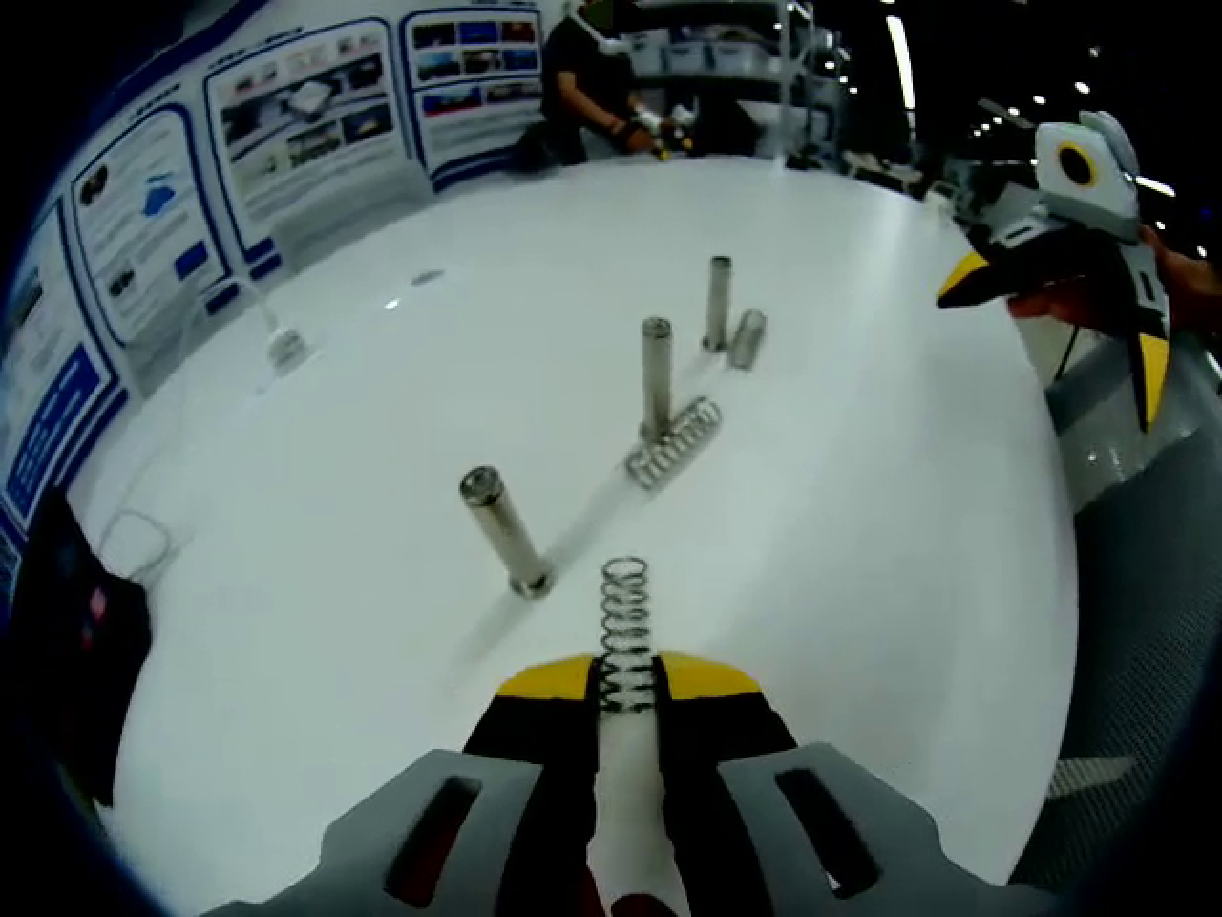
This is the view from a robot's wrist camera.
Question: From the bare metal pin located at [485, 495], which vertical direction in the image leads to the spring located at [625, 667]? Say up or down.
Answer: down

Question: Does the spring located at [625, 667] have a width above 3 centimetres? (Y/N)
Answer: N

